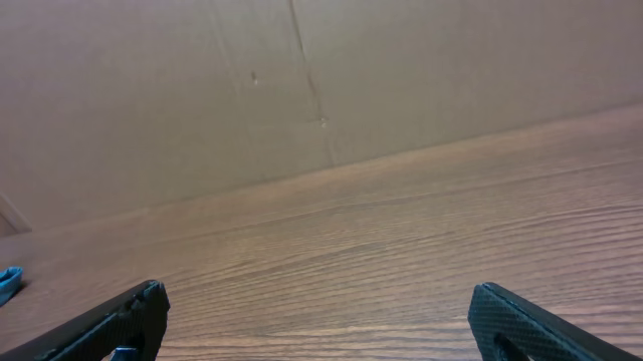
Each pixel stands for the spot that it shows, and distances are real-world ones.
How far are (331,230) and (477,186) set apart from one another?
0.211 m

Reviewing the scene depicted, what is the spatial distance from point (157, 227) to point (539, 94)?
0.737 metres

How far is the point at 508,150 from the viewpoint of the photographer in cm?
50.8

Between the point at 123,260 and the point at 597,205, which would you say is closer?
the point at 597,205

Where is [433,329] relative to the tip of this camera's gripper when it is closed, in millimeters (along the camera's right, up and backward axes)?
(99, -95, -184)

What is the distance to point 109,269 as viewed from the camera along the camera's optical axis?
1.785 ft

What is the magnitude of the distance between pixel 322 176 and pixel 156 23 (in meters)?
0.404

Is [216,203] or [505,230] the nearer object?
[505,230]

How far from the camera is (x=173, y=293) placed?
1.424 feet

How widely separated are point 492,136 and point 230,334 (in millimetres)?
514

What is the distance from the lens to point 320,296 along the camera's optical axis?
0.351m

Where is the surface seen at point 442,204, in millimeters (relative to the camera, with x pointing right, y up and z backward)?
(165, -34, -435)

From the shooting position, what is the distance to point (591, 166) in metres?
0.411

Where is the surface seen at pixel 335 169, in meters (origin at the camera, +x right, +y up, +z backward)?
(0.032, 0.017, -0.635)

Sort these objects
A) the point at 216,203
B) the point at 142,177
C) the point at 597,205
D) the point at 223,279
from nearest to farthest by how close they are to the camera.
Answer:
the point at 597,205, the point at 223,279, the point at 216,203, the point at 142,177

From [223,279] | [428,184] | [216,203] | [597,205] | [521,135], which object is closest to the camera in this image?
[597,205]

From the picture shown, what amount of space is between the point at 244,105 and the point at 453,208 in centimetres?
41.3

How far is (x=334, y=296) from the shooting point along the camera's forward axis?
34.6cm

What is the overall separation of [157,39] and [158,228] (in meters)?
0.354

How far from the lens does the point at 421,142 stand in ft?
1.989

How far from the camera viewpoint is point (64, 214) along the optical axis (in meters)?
0.802

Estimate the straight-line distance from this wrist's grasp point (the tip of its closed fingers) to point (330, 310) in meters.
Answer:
0.256

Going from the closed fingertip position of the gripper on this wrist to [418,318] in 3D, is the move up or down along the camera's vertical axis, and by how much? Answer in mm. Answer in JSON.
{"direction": "down", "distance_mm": 92}

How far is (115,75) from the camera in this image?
24.61 inches

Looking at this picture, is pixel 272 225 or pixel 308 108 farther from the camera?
pixel 308 108

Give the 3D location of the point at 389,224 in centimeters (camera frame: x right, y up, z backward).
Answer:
(9.3, -6.0, -43.1)

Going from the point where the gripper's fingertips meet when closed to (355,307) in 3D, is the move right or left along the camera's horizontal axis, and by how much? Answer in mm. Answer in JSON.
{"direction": "right", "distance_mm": 37}
